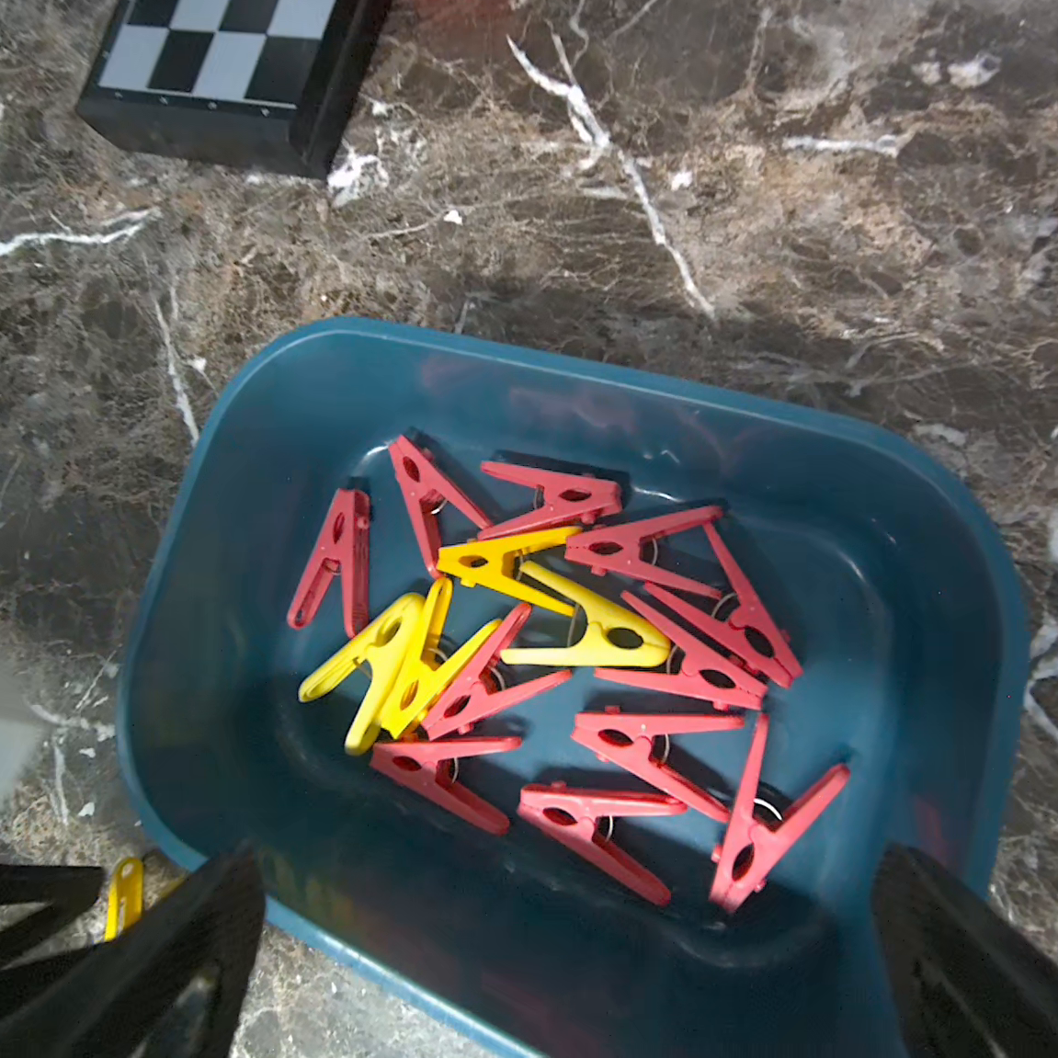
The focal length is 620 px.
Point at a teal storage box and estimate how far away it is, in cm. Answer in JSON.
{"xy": [930, 545], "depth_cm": 17.1}
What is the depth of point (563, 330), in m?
0.257
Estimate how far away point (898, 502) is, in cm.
17.5
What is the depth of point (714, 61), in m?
0.259
